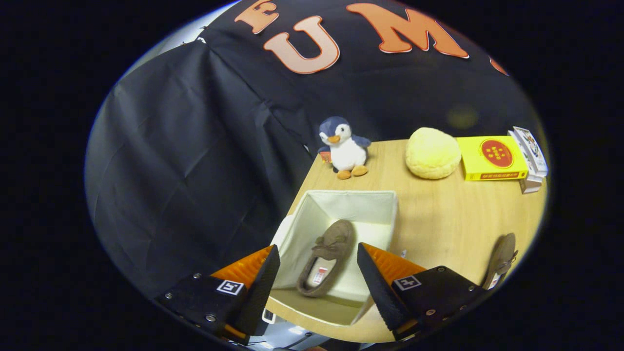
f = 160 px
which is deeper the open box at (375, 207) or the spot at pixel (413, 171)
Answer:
spot at pixel (413, 171)
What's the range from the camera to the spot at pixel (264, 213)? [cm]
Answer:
83.8
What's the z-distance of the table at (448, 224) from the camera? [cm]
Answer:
27.6
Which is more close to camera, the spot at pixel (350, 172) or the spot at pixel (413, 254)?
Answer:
spot at pixel (413, 254)
